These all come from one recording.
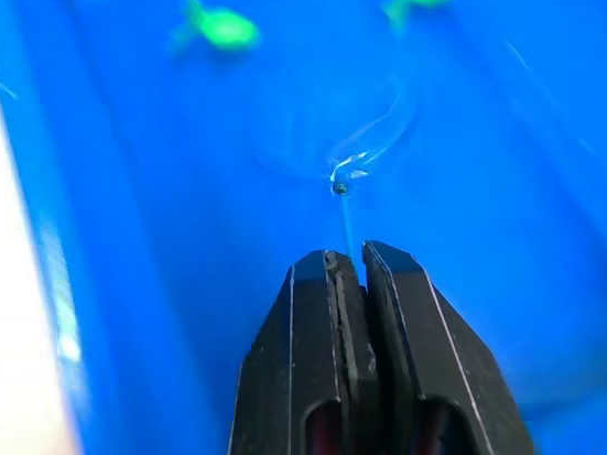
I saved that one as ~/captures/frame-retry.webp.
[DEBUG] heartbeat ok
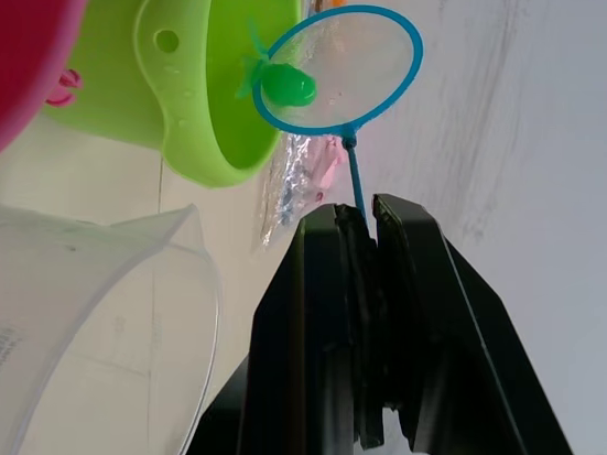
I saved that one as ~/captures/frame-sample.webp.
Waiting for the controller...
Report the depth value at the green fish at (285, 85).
Around 165 millimetres
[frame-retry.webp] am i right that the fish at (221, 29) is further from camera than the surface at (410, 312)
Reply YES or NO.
YES
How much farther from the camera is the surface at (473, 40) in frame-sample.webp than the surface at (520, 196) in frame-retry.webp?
367 millimetres
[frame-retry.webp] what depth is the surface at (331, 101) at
Around 169 millimetres
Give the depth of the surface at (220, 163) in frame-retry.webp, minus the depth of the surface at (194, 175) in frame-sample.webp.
-25 millimetres
